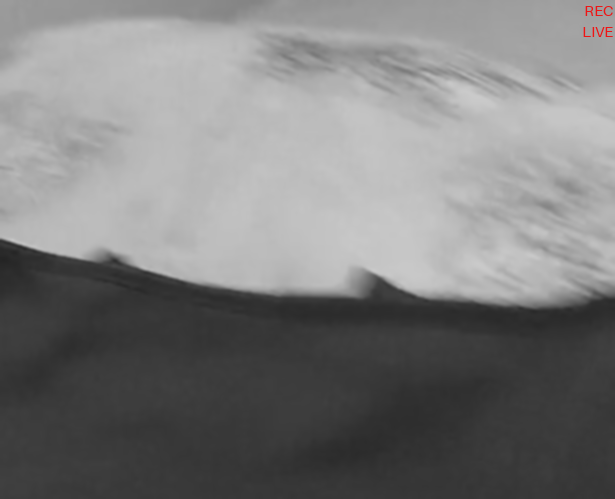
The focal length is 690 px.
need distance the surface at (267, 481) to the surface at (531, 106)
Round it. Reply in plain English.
I'd say 26 cm.
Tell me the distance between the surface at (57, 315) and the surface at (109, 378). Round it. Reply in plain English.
They're about 7 cm apart.
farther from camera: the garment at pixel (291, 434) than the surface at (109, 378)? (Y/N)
N
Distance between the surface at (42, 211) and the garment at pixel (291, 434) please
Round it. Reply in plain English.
About 28 cm apart.
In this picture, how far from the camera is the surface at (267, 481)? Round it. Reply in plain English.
Looks like 24 cm.
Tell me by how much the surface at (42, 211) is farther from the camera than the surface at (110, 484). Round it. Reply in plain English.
Around 18 cm deeper.
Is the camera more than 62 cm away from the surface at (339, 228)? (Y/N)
N
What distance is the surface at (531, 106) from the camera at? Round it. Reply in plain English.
38 cm.
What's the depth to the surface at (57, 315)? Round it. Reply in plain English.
36 cm.
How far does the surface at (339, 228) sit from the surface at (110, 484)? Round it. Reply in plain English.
approx 17 cm
